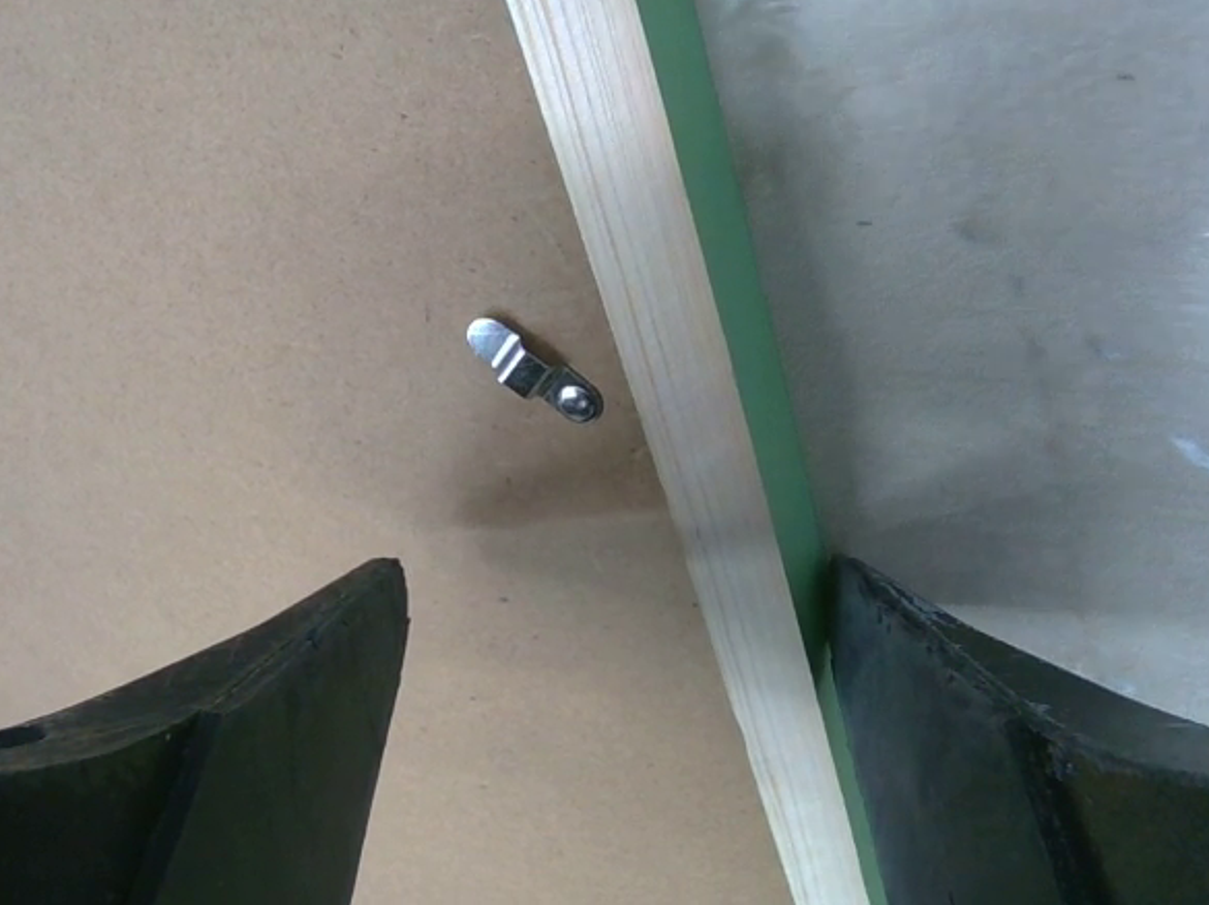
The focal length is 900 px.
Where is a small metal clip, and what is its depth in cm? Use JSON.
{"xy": [538, 379], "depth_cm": 14.7}
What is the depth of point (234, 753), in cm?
8.1
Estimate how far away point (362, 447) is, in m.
0.17
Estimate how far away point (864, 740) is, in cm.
12.1
